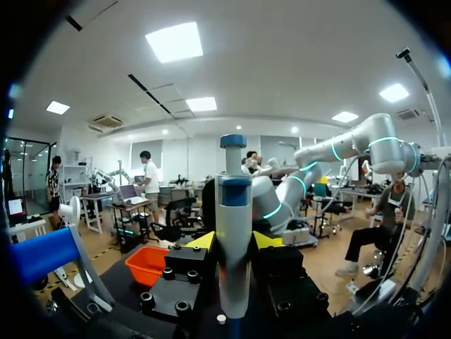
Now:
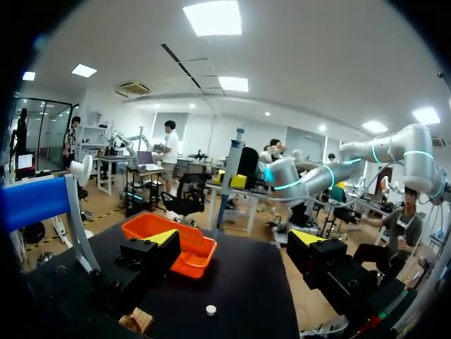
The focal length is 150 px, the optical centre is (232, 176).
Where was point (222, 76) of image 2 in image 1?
[189, 99]
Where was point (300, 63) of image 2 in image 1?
[262, 73]
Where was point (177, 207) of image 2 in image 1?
[169, 235]
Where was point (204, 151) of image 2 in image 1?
[184, 175]
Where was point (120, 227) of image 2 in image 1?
[124, 263]
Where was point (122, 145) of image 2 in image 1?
[103, 182]
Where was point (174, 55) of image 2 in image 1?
[141, 84]
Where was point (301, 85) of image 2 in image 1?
[267, 94]
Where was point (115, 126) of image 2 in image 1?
[94, 162]
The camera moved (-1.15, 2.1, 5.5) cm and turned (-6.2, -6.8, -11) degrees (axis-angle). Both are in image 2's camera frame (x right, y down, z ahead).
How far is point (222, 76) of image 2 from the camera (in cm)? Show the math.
Same point in image 1: (189, 99)
Lens distortion: too large to triangulate
Depth by eye ≈ 246.5 cm
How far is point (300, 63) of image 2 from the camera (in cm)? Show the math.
Same point in image 1: (262, 73)
Lens distortion: too large to triangulate
Depth by eye ≈ 156.9 cm
